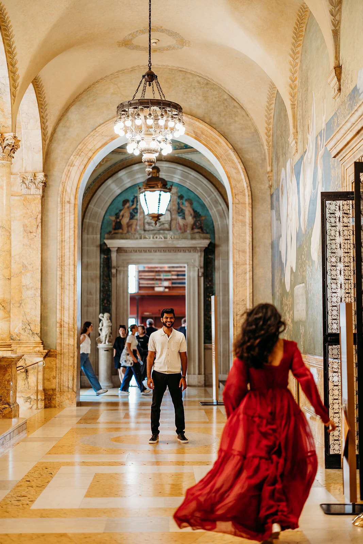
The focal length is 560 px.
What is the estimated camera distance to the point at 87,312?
48.1ft

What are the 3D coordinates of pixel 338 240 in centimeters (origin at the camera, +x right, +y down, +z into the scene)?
(169, -34, 607)

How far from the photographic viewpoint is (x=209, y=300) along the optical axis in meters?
15.0

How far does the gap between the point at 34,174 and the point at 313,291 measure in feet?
18.6

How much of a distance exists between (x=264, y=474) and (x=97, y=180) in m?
12.7

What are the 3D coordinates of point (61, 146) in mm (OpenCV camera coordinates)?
(-2273, -2372, 10664)

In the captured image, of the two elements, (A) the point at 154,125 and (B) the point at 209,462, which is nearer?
(B) the point at 209,462

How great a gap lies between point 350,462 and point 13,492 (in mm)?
2737

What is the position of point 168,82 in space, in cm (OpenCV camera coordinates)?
(-26, -365, 1084)

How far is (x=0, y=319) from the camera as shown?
802 cm

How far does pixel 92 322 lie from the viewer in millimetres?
14625

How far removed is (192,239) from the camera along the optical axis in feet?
49.1

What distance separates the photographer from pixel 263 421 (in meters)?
3.29

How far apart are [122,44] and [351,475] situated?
26.8 feet

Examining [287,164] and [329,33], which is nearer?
[329,33]

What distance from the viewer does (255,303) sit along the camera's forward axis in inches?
412

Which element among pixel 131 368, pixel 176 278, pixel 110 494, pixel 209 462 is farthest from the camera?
pixel 176 278

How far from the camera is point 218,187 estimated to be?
15.2 m

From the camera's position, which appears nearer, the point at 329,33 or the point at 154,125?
the point at 329,33

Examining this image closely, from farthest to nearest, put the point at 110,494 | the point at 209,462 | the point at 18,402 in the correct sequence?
the point at 18,402 > the point at 209,462 > the point at 110,494

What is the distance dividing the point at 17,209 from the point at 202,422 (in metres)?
5.19

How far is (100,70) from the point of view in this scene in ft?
34.2

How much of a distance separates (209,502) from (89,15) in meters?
7.74
